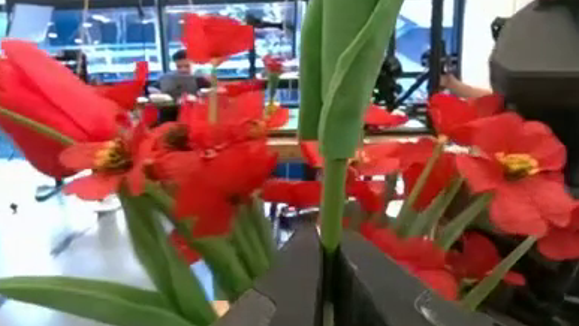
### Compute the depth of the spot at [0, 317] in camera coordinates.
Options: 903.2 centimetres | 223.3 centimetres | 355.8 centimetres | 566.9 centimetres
223.3 centimetres

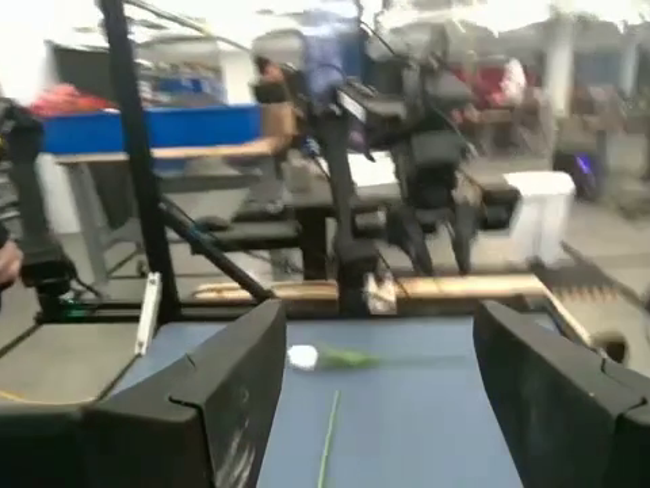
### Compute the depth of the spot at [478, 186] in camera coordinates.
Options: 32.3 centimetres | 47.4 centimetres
47.4 centimetres

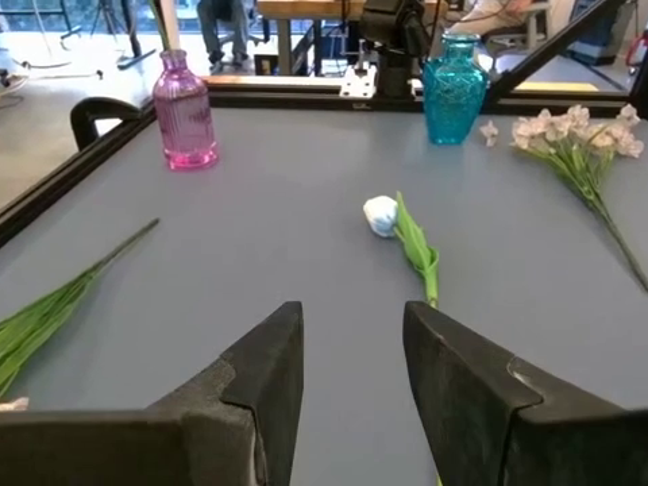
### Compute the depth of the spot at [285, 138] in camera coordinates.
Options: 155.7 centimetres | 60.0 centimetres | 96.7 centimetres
60.0 centimetres

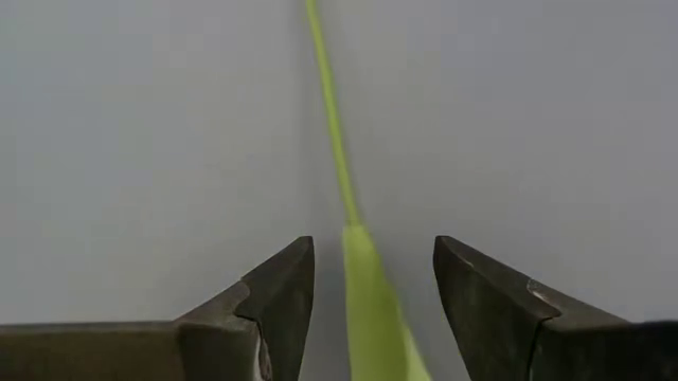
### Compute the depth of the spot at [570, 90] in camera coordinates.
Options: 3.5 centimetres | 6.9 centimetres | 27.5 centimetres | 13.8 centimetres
13.8 centimetres

